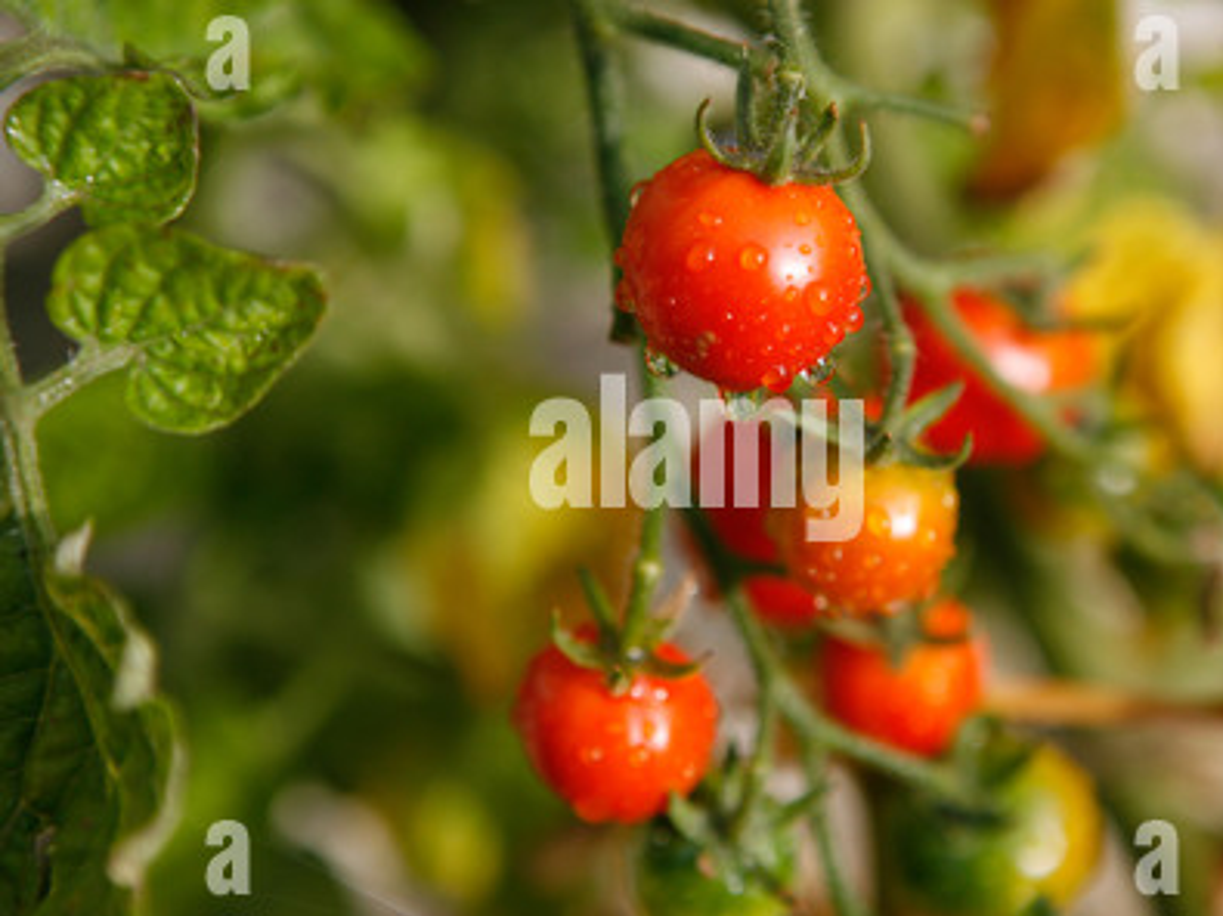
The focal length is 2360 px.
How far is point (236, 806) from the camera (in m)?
0.367
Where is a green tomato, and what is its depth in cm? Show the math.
Position in the image: (1004, 849)
Edge pixels: (902, 886), (1100, 812)
Size in pixels = √((1100 - 902)² + (886 - 812)²) = 211 px
Real size ≈ 2.7 cm
Distance = focal length · real size / size in pixels = 2360 · 2.7 / 211 = 30.2 cm
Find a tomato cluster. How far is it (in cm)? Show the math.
Position in the image: (806, 567)
Edge pixels: (781, 184), (781, 914)
Size in pixels = 914 - 184 = 730 px
Real size ≈ 8.2 cm
Distance = focal length · real size / size in pixels = 2360 · 8.2 / 730 = 26.5 cm
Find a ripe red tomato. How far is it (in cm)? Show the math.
Position in the image: (741, 273)
Edge pixels: (626, 227), (859, 320)
Size in pixels = √((859 - 626)² + (320 - 227)²) = 251 px
Real size ≈ 2.4 cm
Distance = focal length · real size / size in pixels = 2360 · 2.4 / 251 = 22.6 cm
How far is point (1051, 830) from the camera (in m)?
0.310
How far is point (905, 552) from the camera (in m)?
0.256
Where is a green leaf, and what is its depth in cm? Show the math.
Position in the image: (184, 320)
Edge pixels: (54, 280), (298, 354)
Size in pixels = √((298 - 54)² + (354 - 280)²) = 255 px
Real size ≈ 2.8 cm
Distance = focal length · real size / size in pixels = 2360 · 2.8 / 255 = 25.9 cm
